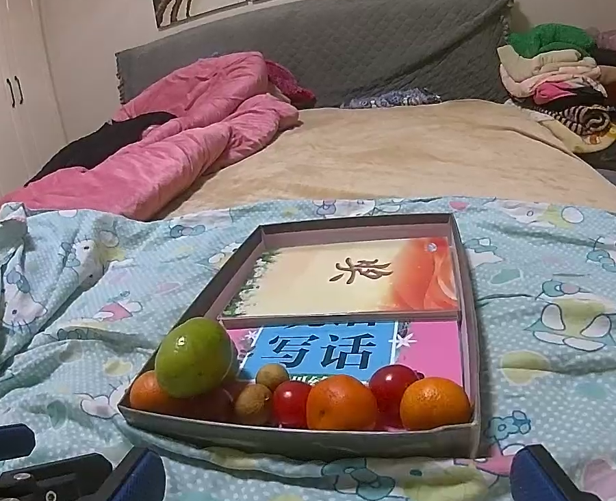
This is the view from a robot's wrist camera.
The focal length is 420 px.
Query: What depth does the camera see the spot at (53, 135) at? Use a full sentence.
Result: From the viewpoint of this photo, the spot at (53, 135) is 8.1 feet away.
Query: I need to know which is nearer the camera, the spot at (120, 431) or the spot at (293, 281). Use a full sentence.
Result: Of the spot at (120, 431) and the spot at (293, 281), the lower depth value goes to the spot at (120, 431).
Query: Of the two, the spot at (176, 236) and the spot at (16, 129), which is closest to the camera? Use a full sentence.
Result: Between the spot at (176, 236) and the spot at (16, 129), the one closer to the camera is the spot at (176, 236).
